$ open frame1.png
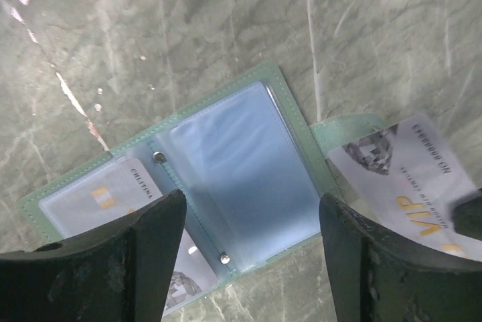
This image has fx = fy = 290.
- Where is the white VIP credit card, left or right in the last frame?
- left
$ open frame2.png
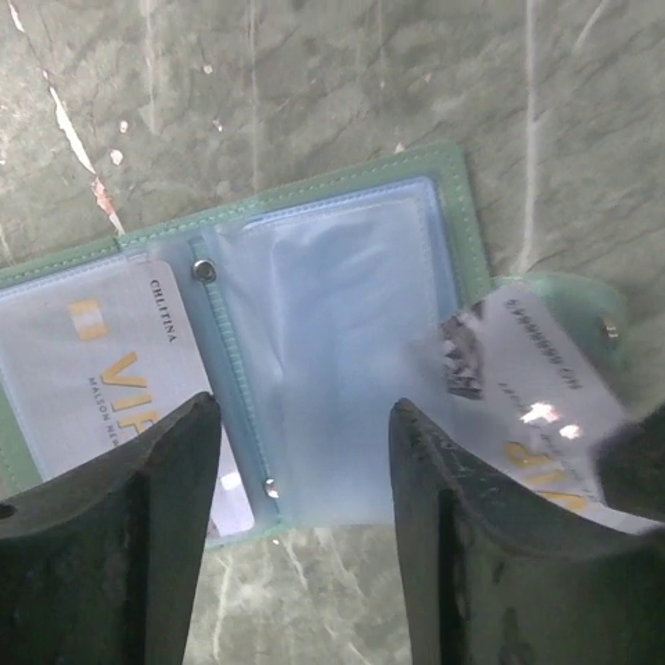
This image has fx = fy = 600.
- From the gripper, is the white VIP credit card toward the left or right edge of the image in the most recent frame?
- left
